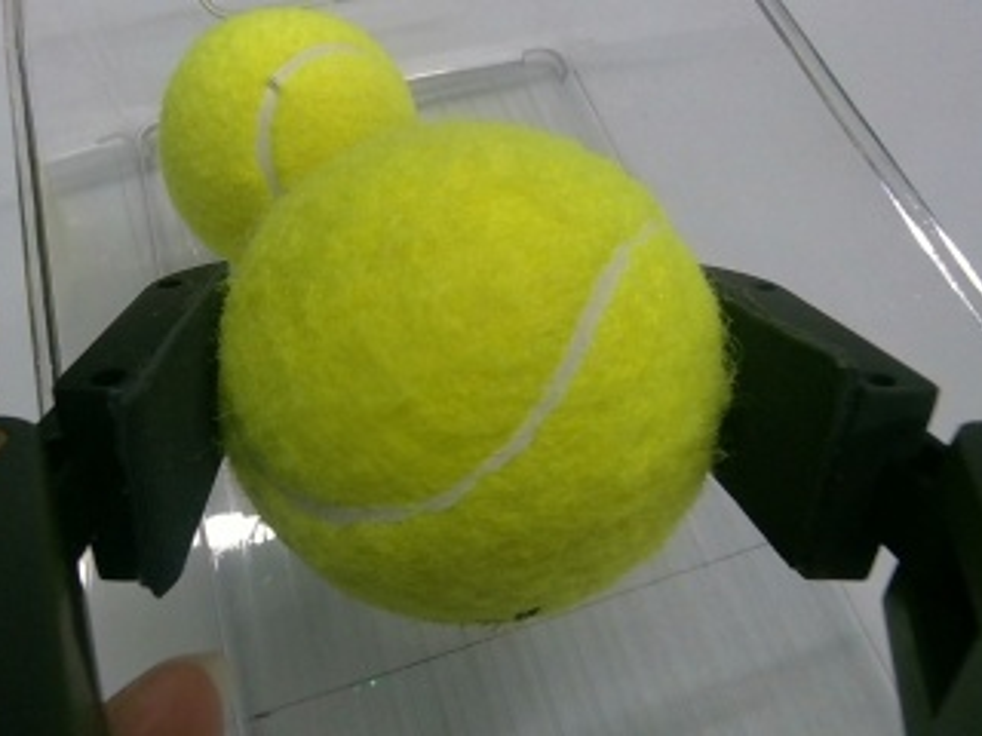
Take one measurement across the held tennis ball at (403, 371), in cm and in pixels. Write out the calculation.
Actual size ≈ 6.8 cm
Opposite edges: (222, 371), (728, 371)
Size in the image = 728 − 222 = 506 px
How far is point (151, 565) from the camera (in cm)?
8.1
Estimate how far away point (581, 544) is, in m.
0.081
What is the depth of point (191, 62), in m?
0.148
